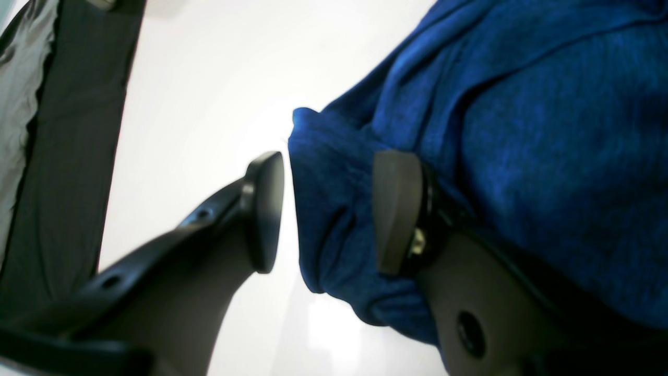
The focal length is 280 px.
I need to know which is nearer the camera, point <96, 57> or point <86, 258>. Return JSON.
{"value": "point <86, 258>"}
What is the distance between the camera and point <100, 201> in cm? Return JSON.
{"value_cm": 26.1}
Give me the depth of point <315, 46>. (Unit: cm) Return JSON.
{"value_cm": 18.0}
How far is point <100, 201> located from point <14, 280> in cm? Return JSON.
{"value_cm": 18.8}
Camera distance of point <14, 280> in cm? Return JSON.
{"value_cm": 31.8}
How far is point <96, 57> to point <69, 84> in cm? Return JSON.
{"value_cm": 6.5}
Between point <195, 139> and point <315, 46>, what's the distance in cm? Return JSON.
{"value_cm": 11.5}
